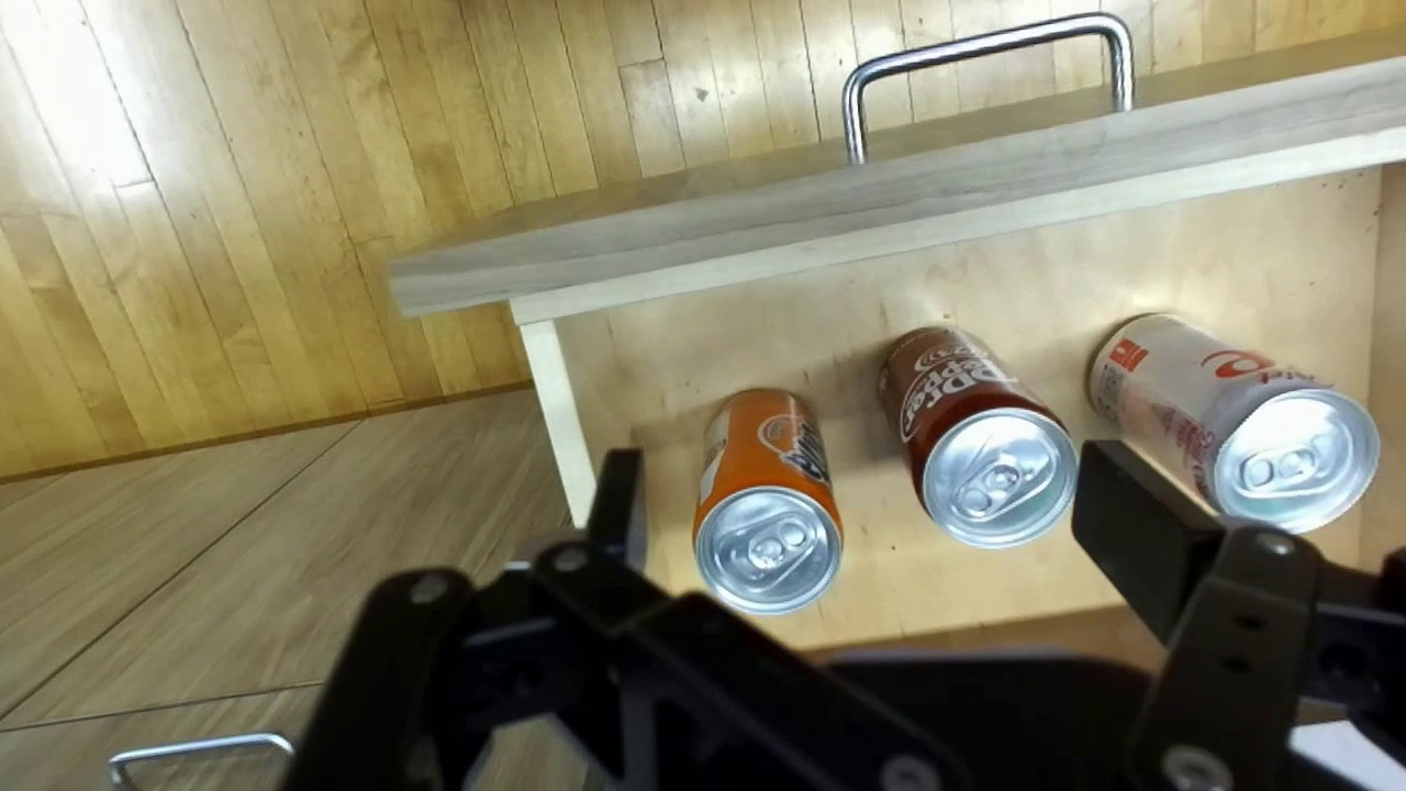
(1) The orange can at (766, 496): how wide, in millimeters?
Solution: 50 millimeters
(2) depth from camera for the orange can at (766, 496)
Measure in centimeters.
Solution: 28.7 centimeters
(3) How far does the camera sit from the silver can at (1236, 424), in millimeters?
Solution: 271 millimeters
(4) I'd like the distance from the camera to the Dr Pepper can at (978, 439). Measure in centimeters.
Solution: 28.0 centimeters
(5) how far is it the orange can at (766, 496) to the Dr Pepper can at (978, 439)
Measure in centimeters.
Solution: 7.6 centimeters
